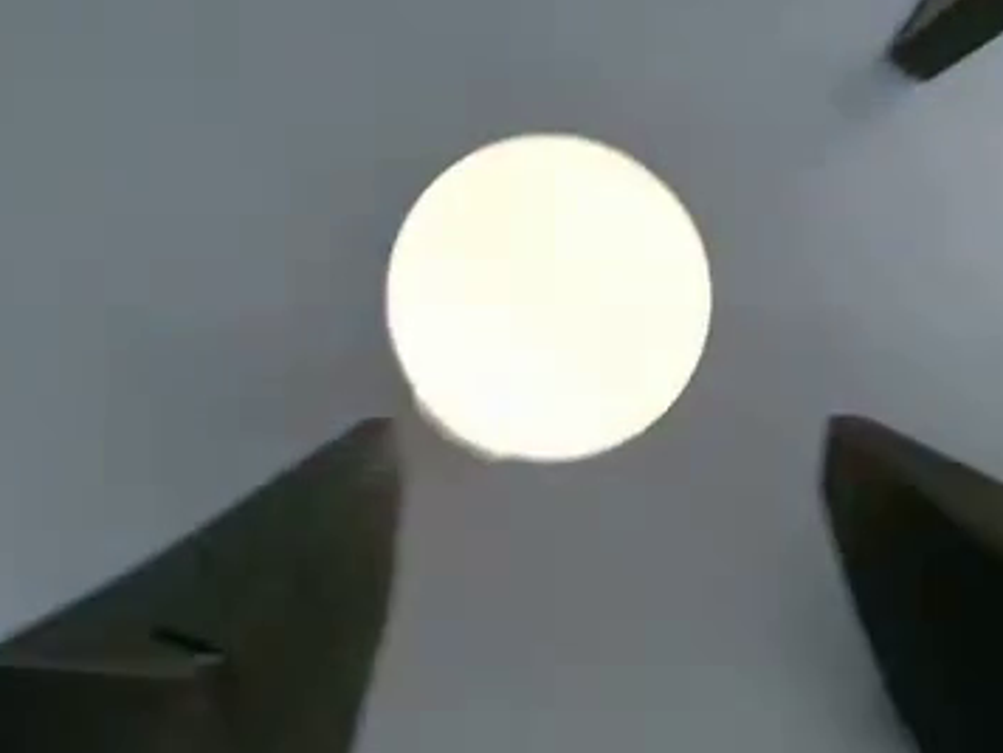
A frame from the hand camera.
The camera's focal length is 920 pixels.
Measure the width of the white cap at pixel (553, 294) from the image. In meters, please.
About 0.045m.
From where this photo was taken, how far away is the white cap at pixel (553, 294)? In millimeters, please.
I'd say 128mm.
